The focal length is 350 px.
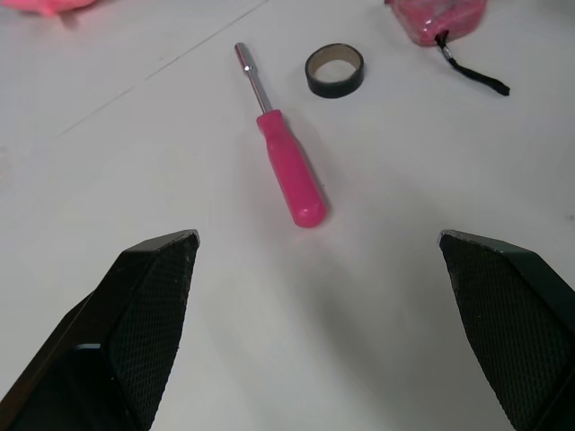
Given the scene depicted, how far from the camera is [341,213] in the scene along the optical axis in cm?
20.7

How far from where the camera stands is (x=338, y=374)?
16.7cm

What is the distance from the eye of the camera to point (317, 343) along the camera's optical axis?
6.95 inches

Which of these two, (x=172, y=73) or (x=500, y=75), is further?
(x=172, y=73)

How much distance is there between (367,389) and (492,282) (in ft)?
0.354

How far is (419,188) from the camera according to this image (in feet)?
0.667

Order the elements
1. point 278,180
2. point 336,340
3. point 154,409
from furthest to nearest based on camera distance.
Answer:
1. point 278,180
2. point 336,340
3. point 154,409

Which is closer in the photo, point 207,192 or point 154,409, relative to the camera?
point 154,409

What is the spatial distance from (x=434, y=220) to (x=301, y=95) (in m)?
0.126

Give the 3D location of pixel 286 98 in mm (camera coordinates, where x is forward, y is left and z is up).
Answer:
(250, 1, 82)

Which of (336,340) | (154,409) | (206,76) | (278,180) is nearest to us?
(154,409)

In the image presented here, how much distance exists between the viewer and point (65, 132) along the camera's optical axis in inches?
11.27

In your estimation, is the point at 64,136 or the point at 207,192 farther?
the point at 64,136

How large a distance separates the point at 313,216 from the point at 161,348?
0.135 m

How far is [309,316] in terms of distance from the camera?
0.603 ft

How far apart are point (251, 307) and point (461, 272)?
126 mm

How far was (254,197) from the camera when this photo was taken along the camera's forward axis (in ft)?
0.722

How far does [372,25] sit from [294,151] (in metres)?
0.129

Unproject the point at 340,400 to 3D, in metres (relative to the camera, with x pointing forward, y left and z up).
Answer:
(0.162, -0.025, -0.087)

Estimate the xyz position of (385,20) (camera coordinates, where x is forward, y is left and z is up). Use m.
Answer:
(0.262, -0.074, 0.145)

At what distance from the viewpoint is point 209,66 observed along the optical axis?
0.919ft

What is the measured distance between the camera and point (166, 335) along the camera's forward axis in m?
0.075
